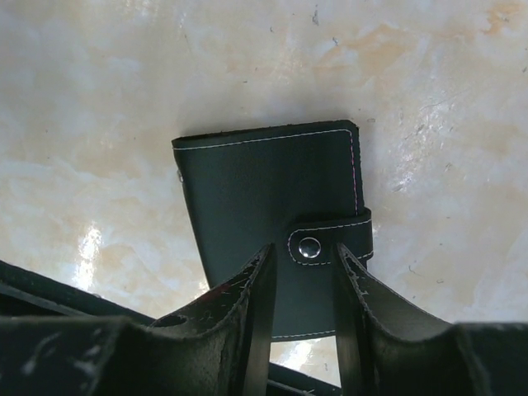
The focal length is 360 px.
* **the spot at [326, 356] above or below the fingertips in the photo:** below
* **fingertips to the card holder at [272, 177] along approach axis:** 23 millimeters
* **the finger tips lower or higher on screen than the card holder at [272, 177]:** lower
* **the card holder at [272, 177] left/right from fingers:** left 13 millimeters
